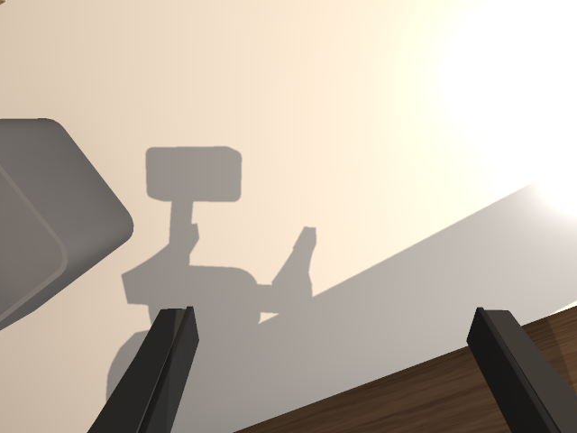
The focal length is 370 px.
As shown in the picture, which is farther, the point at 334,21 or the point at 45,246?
the point at 45,246

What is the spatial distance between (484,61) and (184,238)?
0.288 m

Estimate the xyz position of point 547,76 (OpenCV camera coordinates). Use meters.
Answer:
(0.183, -0.099, 0.251)

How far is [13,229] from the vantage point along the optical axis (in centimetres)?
38.9

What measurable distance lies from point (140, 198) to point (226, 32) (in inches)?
6.51

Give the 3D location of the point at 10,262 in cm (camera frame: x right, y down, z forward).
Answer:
(-29.0, 4.9, 40.1)

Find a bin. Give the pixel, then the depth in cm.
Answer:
[1, 232], 39.3 cm

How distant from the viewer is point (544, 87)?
25.3cm

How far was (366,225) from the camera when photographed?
30.9 cm

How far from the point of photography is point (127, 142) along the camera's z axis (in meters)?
0.338

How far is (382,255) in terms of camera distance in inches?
12.29

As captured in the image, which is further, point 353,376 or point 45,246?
point 45,246

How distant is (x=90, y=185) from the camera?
336mm

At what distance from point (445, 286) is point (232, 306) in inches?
7.75

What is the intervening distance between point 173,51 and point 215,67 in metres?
0.038

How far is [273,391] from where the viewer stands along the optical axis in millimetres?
375

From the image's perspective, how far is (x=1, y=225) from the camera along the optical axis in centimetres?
39.1
